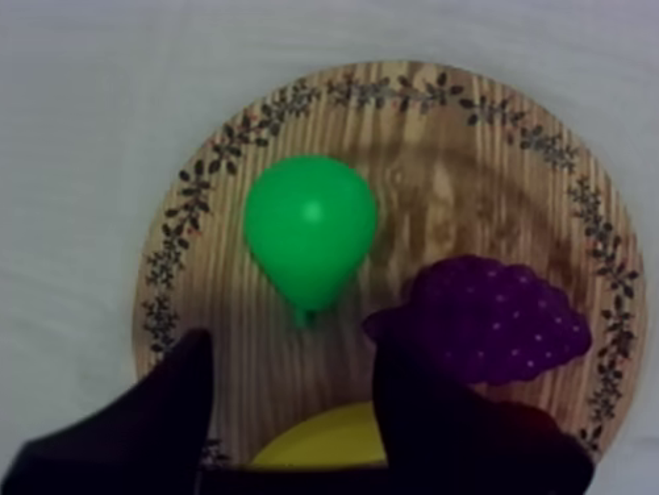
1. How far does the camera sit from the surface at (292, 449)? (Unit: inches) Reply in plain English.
The camera sees the surface at (292, 449) at a depth of 10.8 in.
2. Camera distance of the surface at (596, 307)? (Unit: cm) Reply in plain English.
Along the camera's viewing axis, the surface at (596, 307) is 29.3 cm out.
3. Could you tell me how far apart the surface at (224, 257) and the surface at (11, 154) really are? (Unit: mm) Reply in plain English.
The estimated distance from the surface at (11, 154) to the surface at (224, 257) is 195 mm.
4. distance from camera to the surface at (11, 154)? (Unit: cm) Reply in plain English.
The distance from the camera to the surface at (11, 154) is 33.1 cm.
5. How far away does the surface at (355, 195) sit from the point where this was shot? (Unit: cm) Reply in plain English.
Looking through the camera, the surface at (355, 195) is about 25.7 cm away.
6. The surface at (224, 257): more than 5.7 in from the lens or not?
yes
